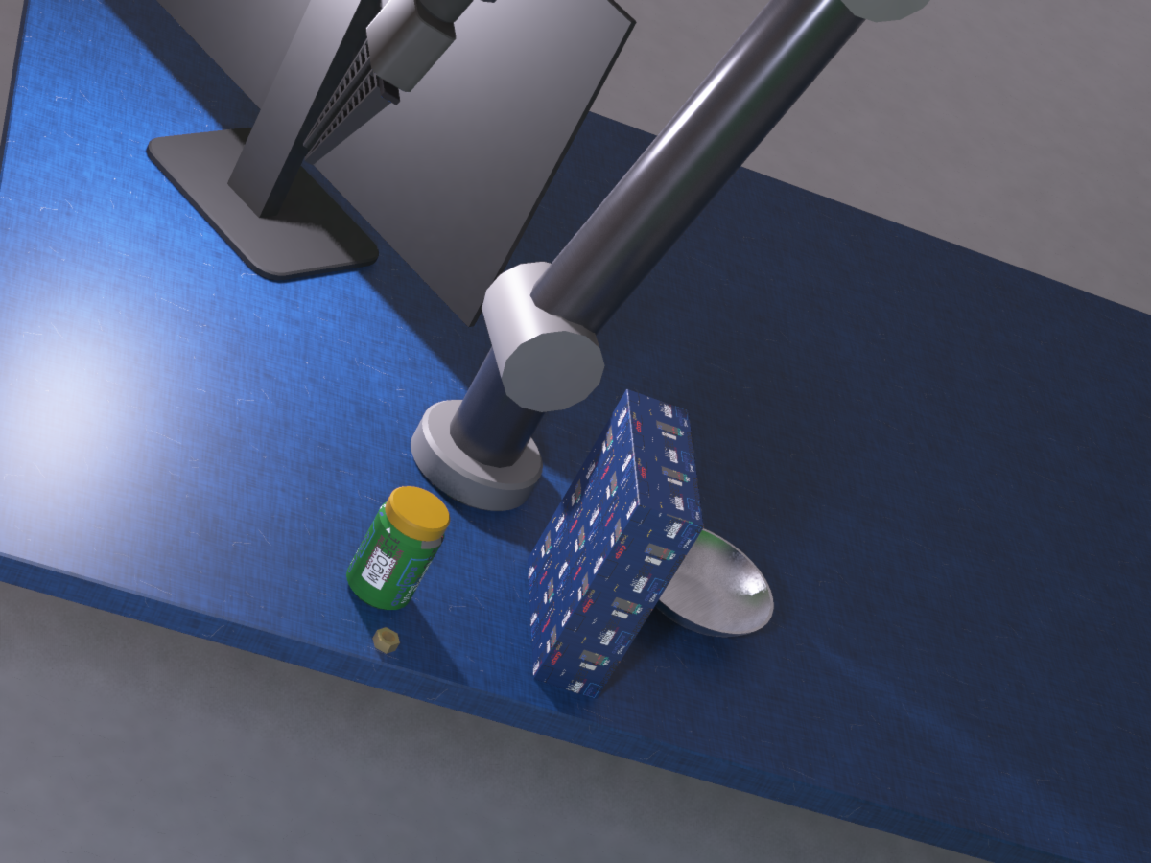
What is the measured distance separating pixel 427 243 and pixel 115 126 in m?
0.376

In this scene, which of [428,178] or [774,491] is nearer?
[428,178]

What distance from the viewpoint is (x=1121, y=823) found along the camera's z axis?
265.5cm

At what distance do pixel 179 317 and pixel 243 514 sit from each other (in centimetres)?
26.8

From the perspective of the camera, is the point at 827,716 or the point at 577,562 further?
the point at 827,716

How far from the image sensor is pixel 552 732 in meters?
2.422

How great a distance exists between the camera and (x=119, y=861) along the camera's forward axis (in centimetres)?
291.1

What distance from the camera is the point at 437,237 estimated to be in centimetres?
266.0

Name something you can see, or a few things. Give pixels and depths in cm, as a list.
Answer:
- jar (398, 548): 236.4 cm
- nut (386, 640): 238.1 cm

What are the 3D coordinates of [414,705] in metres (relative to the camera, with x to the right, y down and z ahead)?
(-0.191, 0.326, 3.310)

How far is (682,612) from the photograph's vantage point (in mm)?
2596

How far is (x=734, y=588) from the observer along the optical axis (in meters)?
2.648

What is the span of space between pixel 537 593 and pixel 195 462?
327mm

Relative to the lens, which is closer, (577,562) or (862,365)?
(577,562)

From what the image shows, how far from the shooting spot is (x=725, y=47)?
5101 millimetres

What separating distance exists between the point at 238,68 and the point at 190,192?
0.141 meters

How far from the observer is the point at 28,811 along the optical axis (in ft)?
9.543

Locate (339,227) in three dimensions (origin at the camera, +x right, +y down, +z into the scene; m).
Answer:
(-0.241, -0.208, 2.833)
